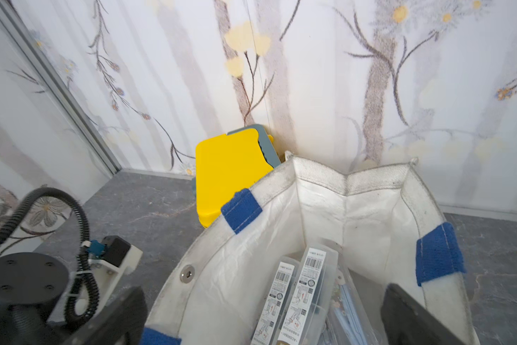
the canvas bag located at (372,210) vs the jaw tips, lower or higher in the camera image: higher
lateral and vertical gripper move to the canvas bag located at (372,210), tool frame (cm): 12.6 to the right and 7.3 down
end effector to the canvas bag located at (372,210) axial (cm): 15.8
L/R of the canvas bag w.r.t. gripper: right
